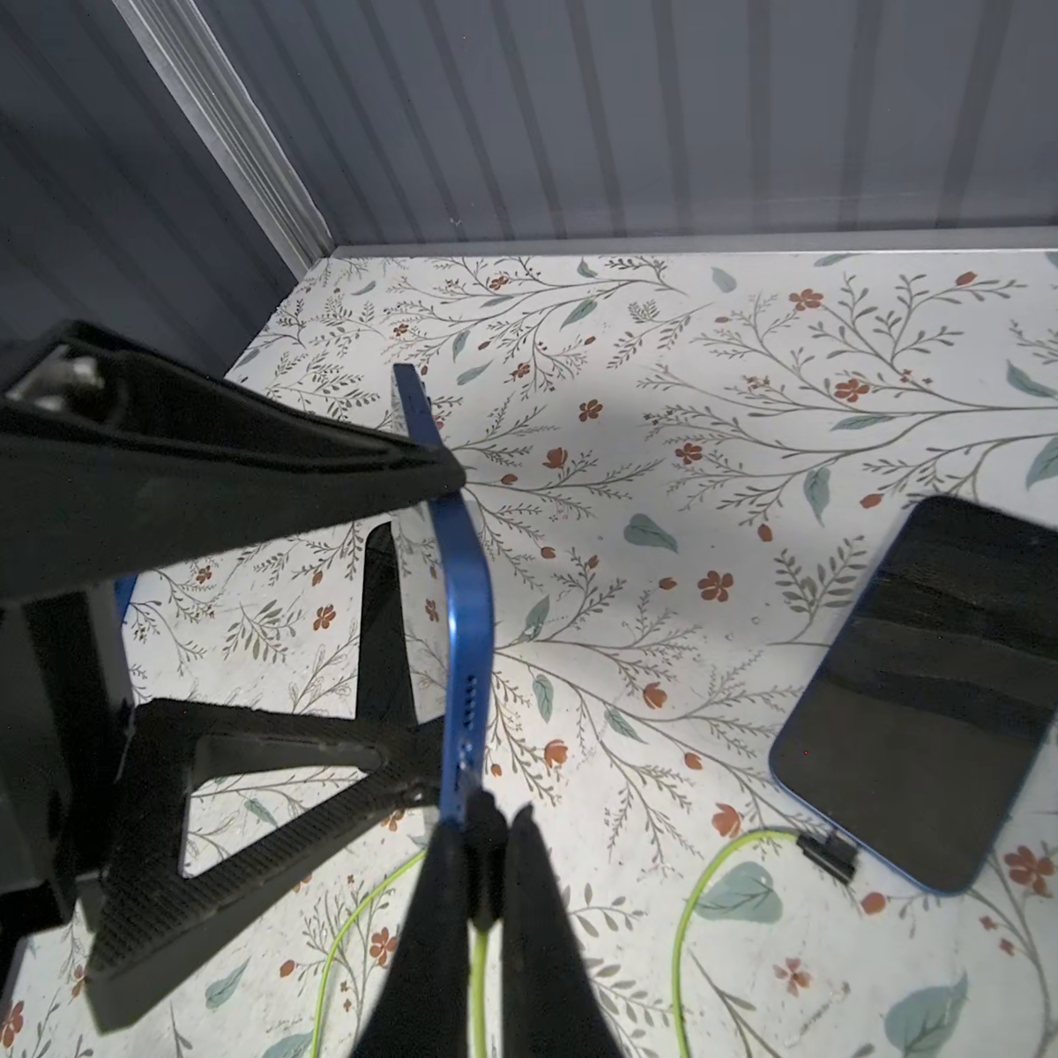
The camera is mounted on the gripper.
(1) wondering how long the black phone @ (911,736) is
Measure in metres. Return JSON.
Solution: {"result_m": 0.147}
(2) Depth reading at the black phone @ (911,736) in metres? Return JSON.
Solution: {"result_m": 0.231}
